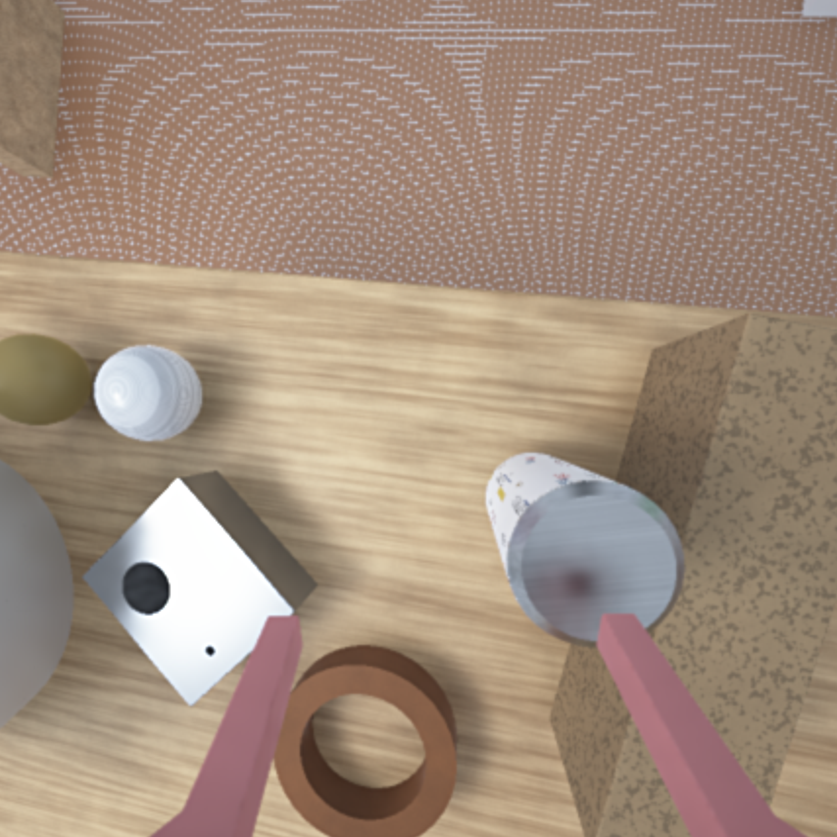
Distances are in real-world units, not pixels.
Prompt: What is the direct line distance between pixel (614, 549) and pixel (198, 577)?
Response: around 0.220 meters

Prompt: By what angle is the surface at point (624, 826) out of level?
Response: around 0°

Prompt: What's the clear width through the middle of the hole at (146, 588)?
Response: around 0.032 meters

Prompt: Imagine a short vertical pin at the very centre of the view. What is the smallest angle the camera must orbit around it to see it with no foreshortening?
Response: around 85°

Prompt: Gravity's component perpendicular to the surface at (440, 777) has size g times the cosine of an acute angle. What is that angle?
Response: around 0°

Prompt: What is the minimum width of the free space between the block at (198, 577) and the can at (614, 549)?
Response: around 0.118 meters

